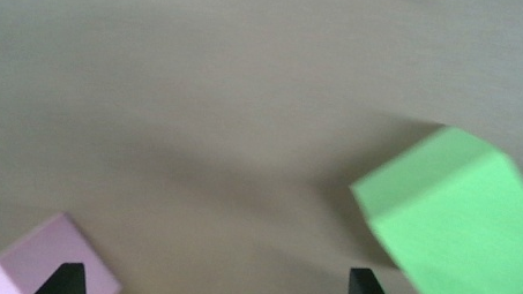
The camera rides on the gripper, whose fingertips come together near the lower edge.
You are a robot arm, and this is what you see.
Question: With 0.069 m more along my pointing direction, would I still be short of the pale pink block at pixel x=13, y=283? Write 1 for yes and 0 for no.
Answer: 0

